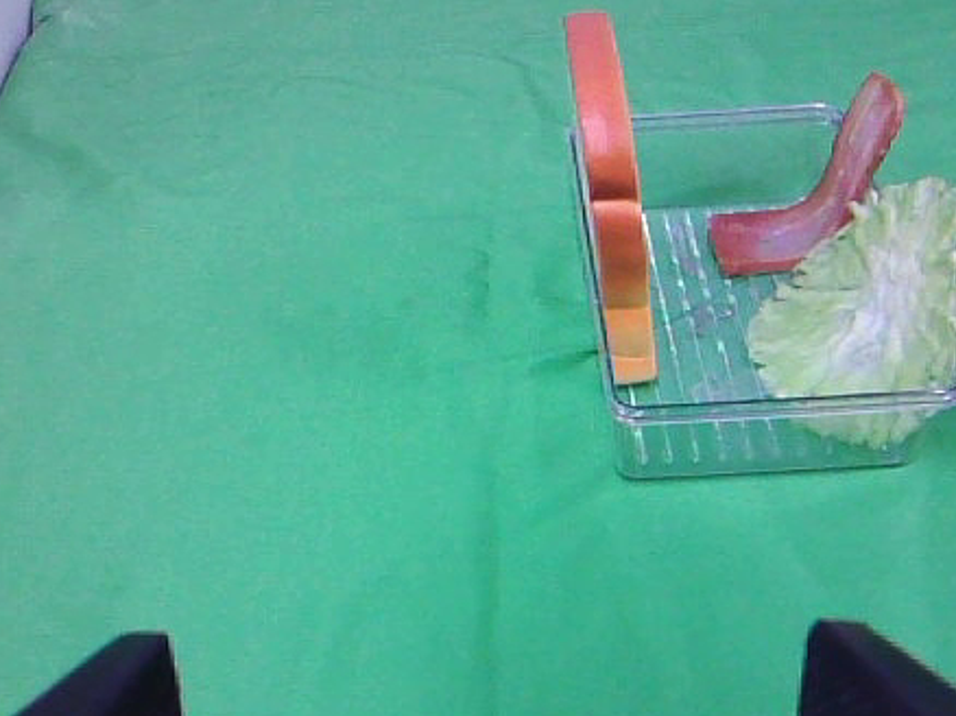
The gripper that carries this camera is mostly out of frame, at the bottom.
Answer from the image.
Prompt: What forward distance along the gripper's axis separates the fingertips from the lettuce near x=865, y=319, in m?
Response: 0.346 m.

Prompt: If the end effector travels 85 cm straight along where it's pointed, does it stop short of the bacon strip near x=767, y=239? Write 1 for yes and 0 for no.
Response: 0

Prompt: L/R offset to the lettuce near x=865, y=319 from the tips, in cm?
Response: 16.9 cm to the right.

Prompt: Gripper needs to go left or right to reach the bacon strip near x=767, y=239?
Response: Right.

